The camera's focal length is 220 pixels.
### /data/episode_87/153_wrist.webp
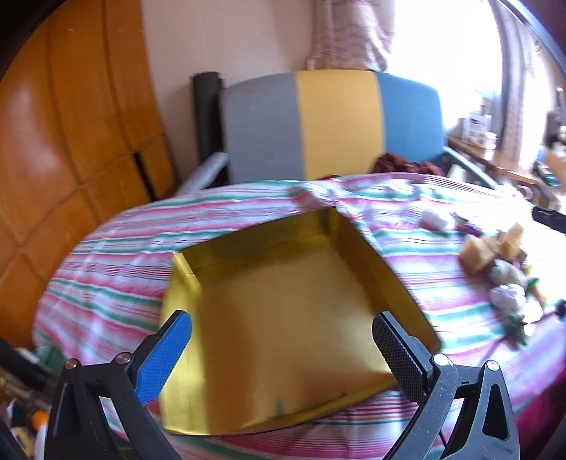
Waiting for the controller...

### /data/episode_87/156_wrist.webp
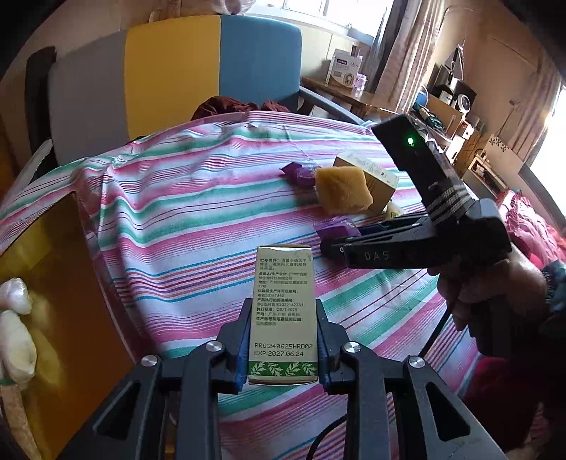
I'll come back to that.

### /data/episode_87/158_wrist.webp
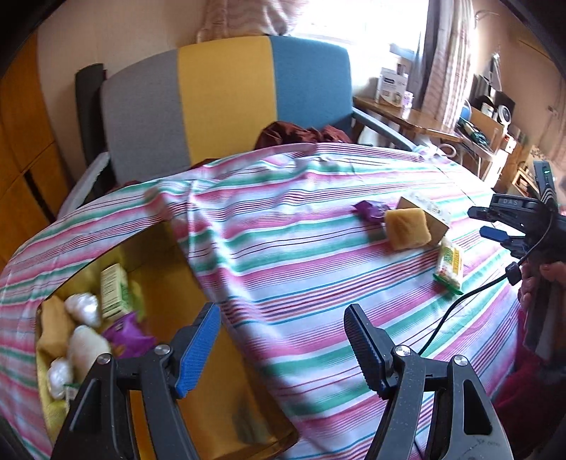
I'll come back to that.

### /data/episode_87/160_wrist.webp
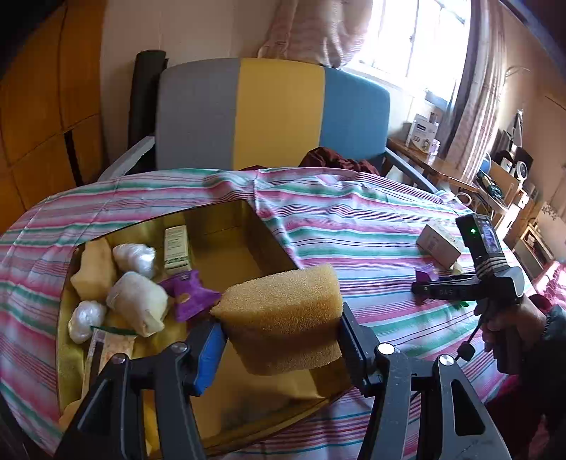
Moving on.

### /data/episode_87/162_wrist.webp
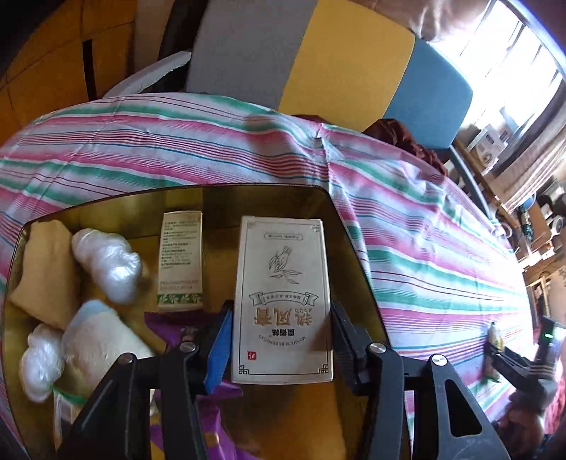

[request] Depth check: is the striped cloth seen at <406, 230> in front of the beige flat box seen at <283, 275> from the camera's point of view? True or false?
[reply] False.
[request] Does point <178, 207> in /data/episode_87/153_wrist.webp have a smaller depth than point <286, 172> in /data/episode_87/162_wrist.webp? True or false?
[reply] False.
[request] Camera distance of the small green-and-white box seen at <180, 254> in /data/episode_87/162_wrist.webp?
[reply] 132 millimetres.
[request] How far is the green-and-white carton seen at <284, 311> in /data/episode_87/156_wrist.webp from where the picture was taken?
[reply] 96 millimetres.
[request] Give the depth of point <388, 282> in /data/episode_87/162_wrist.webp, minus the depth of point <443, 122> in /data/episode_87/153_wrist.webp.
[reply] -524 millimetres.
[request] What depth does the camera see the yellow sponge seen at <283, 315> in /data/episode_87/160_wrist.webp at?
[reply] 92 millimetres.
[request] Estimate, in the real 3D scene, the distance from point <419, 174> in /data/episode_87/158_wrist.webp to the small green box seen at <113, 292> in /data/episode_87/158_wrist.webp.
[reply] 664 millimetres.
